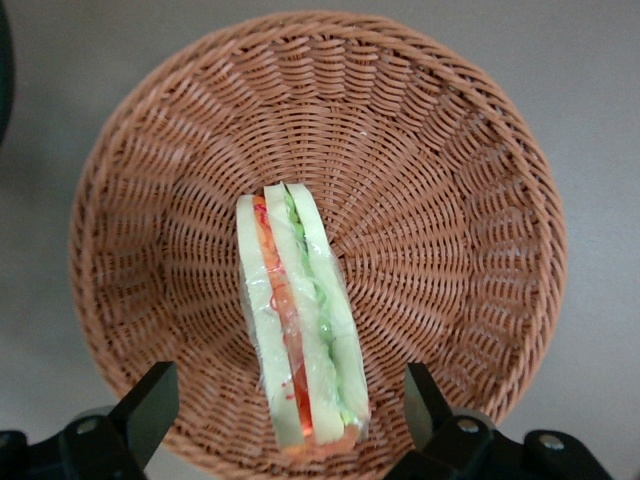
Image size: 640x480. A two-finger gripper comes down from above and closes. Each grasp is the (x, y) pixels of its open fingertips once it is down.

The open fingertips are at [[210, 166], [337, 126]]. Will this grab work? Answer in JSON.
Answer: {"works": false, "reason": "misses"}

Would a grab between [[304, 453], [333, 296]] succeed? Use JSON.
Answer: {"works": false, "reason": "slips"}

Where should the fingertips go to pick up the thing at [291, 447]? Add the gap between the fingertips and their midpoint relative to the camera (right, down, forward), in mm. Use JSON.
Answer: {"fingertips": [[240, 381], [384, 327]], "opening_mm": 78, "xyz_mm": [-6, 55, 194]}

